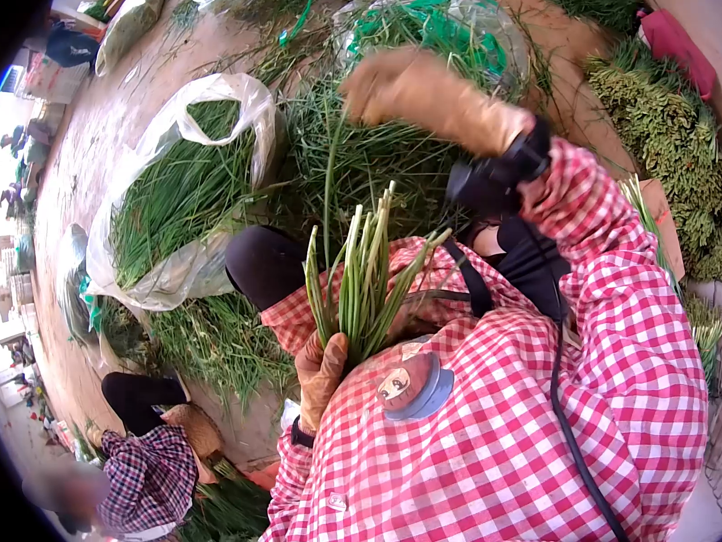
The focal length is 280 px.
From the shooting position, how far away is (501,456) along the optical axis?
0.391 ft

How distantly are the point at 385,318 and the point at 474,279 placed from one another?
0.14 m

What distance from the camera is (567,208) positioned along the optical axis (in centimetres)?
17.8

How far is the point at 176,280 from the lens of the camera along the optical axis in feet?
1.88

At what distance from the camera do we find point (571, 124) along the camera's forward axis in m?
0.60

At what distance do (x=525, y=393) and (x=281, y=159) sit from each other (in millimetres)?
790

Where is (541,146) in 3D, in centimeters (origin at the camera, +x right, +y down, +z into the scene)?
(13.6, -9.6, 16.7)

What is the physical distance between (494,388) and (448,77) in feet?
0.72

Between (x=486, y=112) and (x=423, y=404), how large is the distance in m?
0.23

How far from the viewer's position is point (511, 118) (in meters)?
0.16

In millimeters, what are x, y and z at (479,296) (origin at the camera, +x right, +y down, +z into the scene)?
(144, 32, 321)

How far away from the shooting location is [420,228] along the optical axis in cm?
60.4

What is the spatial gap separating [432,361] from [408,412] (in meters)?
0.06

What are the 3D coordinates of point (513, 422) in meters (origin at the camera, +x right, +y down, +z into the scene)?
(0.088, 0.092, 0.131)

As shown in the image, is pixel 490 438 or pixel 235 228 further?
pixel 235 228

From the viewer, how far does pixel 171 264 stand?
1.845ft

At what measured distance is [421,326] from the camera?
327 millimetres

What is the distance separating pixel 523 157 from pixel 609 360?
162 millimetres

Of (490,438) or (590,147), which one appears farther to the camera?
(590,147)

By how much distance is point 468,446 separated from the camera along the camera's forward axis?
13.2cm
